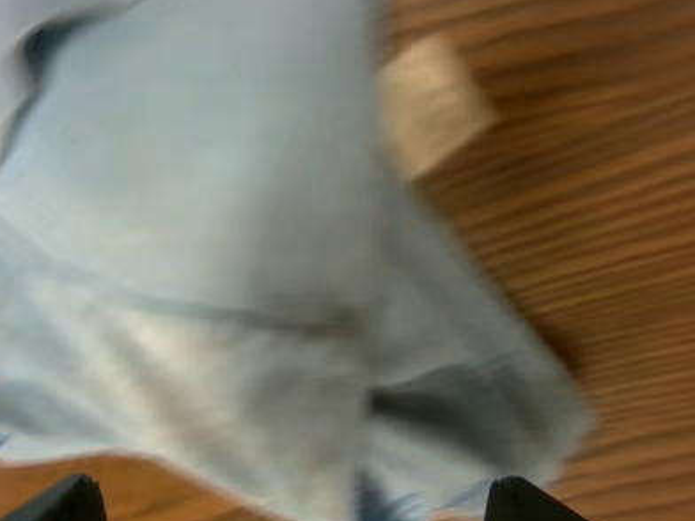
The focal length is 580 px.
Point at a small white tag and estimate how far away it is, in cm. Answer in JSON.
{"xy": [437, 112], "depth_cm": 14.1}
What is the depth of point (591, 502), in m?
0.181
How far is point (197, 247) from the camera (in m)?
0.165
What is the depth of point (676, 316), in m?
0.152
